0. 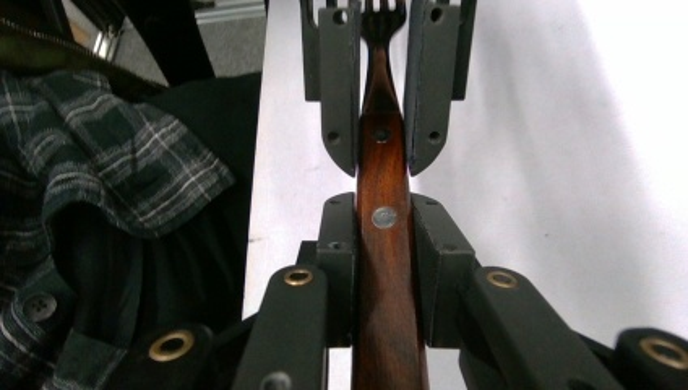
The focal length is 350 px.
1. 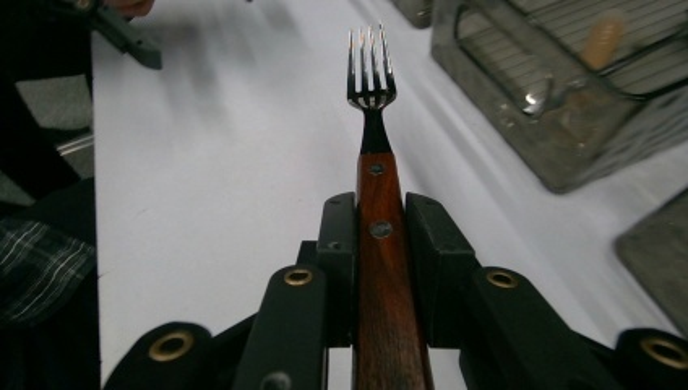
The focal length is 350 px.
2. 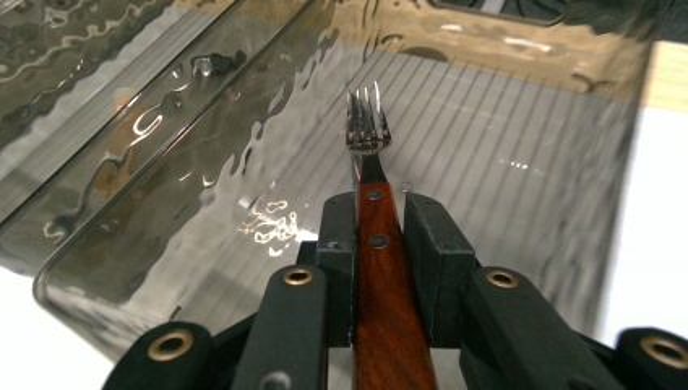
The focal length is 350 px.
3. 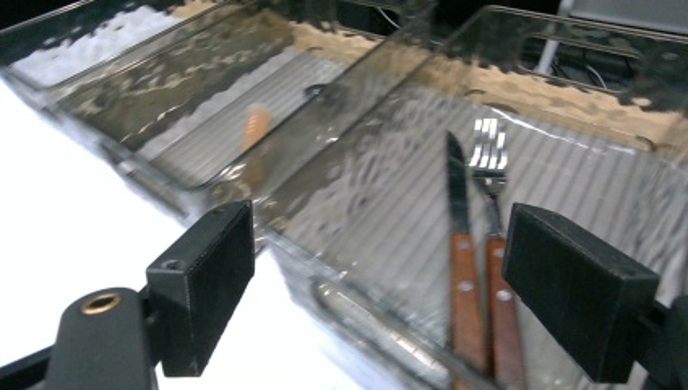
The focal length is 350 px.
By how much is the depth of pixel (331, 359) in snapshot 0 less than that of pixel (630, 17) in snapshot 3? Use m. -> 1.048 metres.
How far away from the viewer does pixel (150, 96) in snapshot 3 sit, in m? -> 0.302 metres.
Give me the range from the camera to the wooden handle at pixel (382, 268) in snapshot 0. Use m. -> 0.072 metres.
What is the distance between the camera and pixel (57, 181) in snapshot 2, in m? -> 0.139 metres.
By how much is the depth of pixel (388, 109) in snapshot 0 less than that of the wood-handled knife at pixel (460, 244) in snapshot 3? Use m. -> 0.125 metres.
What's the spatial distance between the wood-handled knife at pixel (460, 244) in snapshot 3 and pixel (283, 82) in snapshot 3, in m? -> 0.250 metres.
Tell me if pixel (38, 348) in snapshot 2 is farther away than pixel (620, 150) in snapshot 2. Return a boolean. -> True
